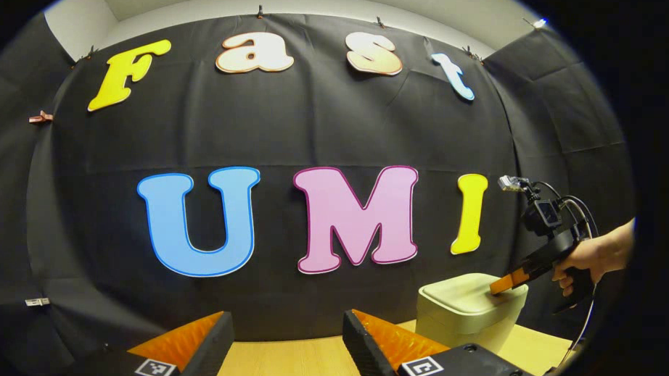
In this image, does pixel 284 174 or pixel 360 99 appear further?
pixel 360 99

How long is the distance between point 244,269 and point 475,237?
0.797m

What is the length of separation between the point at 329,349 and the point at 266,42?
1110 mm

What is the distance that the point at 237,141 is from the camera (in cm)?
54.1

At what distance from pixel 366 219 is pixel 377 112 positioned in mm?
359

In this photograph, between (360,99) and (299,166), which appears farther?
(360,99)

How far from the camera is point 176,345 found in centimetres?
6.8

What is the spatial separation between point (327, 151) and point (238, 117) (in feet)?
0.841

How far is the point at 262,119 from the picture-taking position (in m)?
0.562

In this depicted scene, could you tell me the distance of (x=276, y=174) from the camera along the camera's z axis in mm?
562

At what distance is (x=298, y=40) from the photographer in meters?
0.614

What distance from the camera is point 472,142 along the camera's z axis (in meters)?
0.774

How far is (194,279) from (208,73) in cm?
67.5

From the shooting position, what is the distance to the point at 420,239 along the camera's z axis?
666 mm

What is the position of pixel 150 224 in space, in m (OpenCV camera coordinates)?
(-0.465, 0.099, 0.450)

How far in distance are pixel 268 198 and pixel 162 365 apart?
1.712 feet

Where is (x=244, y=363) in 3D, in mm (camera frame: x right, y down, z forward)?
(-225, 569, 443)

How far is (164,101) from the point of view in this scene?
0.493m

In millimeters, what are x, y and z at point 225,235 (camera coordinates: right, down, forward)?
(-267, 133, 515)

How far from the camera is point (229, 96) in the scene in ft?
1.787
